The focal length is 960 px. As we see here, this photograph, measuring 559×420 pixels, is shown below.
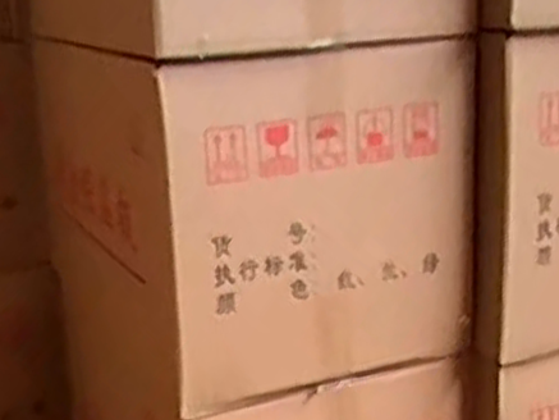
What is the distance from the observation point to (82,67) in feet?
4.01

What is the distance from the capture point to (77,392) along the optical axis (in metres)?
1.59

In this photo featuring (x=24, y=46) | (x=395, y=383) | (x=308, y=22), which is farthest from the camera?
(x=24, y=46)

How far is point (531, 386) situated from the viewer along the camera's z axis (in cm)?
123.8

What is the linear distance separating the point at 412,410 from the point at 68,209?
22.64 inches

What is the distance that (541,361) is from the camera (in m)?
1.23

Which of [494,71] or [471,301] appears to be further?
[471,301]

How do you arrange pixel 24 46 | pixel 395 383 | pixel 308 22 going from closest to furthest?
1. pixel 308 22
2. pixel 395 383
3. pixel 24 46

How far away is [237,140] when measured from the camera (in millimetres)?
1042

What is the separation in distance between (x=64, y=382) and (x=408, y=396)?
0.68 meters

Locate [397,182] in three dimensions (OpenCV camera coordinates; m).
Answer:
(0.138, -0.032, 1.143)

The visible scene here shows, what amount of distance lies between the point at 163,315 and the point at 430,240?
1.111 feet

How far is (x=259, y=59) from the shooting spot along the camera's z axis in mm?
1011

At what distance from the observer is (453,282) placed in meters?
1.23

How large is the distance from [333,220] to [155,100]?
0.819 feet

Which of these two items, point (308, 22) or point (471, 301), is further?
point (471, 301)

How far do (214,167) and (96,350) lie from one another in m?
0.50

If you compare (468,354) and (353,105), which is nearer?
(353,105)

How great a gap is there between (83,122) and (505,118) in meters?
0.54

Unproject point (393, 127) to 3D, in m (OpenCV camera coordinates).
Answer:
(0.130, -0.094, 1.108)

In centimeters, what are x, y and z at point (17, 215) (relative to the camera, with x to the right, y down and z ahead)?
(-44.2, 1.0, 160.4)

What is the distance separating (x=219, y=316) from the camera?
3.512 ft

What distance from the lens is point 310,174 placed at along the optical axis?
3.562 ft
